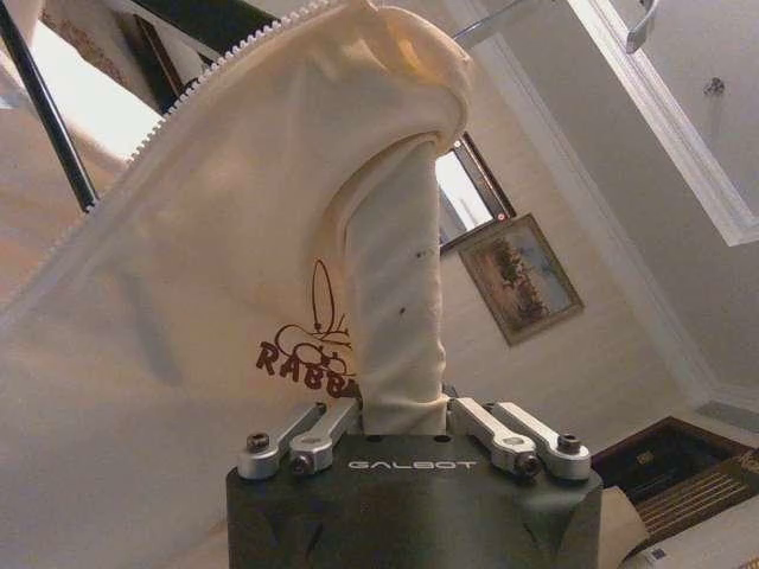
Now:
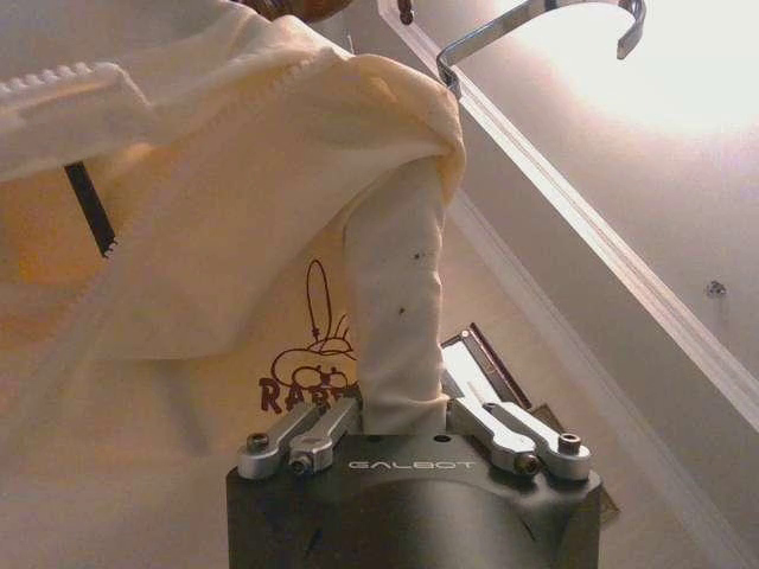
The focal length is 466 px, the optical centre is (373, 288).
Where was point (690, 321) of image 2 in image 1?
[683, 125]
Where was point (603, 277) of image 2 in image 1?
[603, 79]
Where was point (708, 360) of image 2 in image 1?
[691, 165]
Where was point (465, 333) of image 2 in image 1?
[457, 144]
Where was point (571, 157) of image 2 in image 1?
out of view
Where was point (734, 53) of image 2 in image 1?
out of view
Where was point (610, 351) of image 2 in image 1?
[599, 160]
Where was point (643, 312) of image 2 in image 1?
[637, 116]
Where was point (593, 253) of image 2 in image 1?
[597, 50]
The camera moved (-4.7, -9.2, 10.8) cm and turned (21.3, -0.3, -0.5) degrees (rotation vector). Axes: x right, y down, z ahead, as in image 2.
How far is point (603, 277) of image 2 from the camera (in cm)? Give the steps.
Match in image 1: (603, 79)
Lens distortion: small
With the camera's turn undone = (603, 79) rotated by (-21.3, 0.3, 0.5) degrees = (587, 266)
Parallax in x = 587 - 603 = -16 px
Pixels from centre = 587 - 373 = 214 px
Depth = (focal length * move right - pixels from centre * move ahead) / parallax = (466 * (-4.7) - 214 * 10.8) / (-16) = (-2190.2 - 2311.2) / (-16) = -4501.4 / (-16) = 281.3 cm
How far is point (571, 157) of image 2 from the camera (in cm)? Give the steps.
Match in image 1: out of view, so can't triangulate
Depth by eye ~ 277.2 cm
